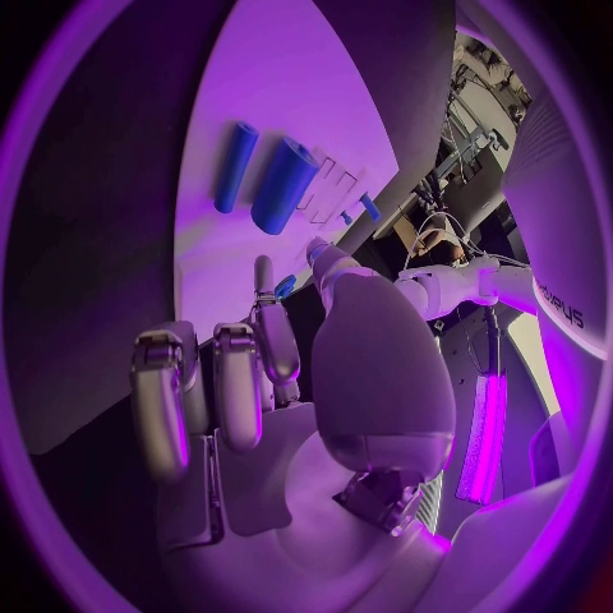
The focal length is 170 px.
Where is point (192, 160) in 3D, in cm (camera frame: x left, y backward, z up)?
(6.4, -7.4, 6.8)

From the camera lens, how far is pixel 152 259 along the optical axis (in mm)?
104

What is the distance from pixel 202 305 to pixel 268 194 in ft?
0.515

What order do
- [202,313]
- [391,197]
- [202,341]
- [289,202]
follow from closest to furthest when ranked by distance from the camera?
[289,202], [202,313], [202,341], [391,197]

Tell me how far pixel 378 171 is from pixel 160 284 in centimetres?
32.9

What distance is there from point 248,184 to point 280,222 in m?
0.036

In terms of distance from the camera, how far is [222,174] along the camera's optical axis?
0.291 feet

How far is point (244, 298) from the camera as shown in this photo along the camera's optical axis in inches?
11.53

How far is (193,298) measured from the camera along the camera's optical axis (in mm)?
179

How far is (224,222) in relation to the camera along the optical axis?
13.1 centimetres

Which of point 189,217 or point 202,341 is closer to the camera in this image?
point 189,217

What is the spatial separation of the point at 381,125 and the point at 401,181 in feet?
1.018

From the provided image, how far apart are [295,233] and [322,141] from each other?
11.7 centimetres

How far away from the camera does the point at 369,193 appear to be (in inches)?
11.21

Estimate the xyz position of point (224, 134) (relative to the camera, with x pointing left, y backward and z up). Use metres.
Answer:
(0.045, -0.076, 0.080)

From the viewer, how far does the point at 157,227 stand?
9.0 cm

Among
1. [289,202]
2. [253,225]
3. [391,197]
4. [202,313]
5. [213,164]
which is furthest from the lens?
[391,197]

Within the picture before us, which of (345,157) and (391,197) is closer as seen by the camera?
(345,157)

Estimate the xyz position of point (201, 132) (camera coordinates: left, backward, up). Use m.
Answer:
(0.055, -0.065, 0.076)

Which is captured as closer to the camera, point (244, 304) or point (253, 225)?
point (253, 225)

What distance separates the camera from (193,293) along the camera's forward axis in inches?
6.79

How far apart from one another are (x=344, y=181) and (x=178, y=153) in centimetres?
15.9

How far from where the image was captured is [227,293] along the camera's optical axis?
23.4 centimetres
